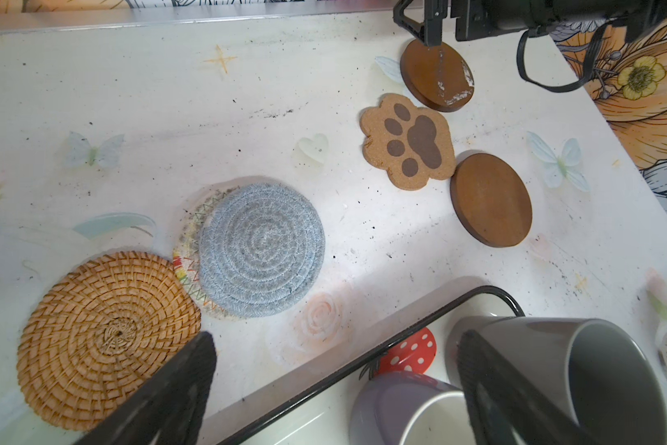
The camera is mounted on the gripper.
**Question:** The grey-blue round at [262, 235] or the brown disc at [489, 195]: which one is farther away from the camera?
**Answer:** brown disc

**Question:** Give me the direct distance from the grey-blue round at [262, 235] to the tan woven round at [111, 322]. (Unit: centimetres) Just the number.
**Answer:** 11.9

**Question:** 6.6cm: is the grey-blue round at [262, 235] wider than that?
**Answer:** yes

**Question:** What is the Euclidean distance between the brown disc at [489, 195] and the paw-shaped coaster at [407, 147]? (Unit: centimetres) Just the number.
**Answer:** 11.5

